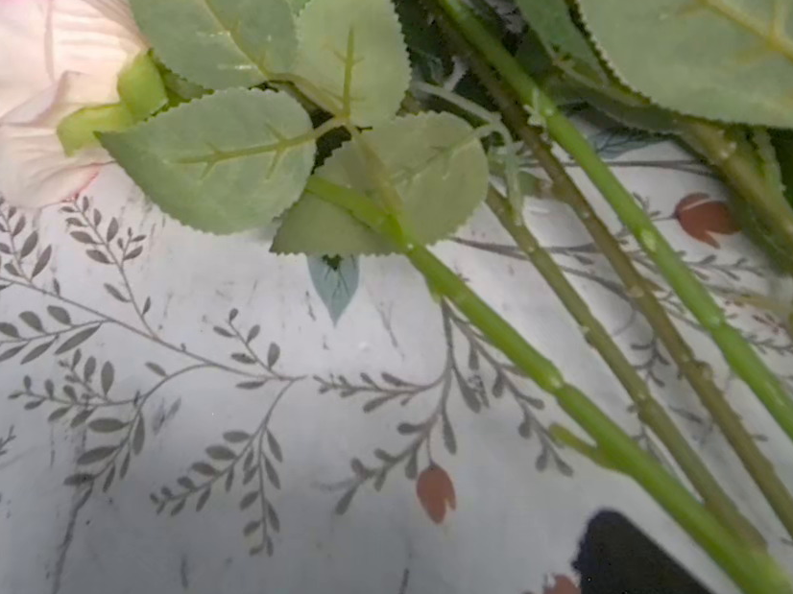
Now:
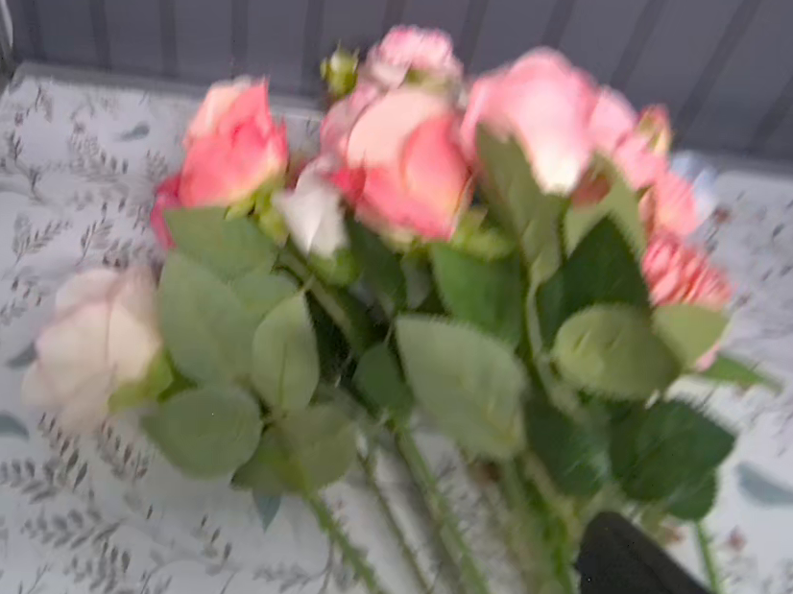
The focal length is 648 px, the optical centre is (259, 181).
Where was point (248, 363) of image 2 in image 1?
[288, 60]
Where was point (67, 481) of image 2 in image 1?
[21, 271]
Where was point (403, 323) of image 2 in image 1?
out of view
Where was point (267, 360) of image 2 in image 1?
[321, 55]
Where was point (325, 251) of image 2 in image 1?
out of view
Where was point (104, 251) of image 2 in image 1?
out of view
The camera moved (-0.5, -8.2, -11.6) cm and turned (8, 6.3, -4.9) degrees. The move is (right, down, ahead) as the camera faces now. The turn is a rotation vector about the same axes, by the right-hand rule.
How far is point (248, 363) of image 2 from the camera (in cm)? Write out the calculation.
In image 1: (288, 60)
Lens distortion: small, but non-square pixels can throw off triangulation
Estimated depth ≈ 28.7 cm
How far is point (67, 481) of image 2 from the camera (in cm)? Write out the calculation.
In image 1: (21, 271)
Lens distortion: small, but non-square pixels can throw off triangulation
Estimated depth ≈ 28.6 cm
